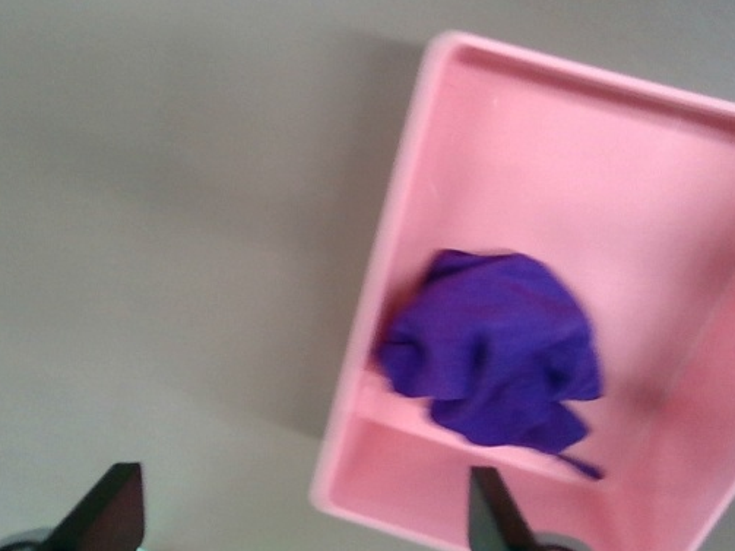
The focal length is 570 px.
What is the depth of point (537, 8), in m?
0.341
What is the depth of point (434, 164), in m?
0.388
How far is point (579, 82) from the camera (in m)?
0.351
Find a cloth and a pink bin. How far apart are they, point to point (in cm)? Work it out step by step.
Cloth: at (494, 350), depth ≈ 36.1 cm
Pink bin: at (734, 214), depth ≈ 36.4 cm
Gap in the image plane ≈ 18.0 cm
Depth gap = 36.4 - 36.1 = 0.3 cm
Straight-line distance = √(gap in the image plane² + depth gap²) = √(18.0² + 0.3²) = 18.0 cm
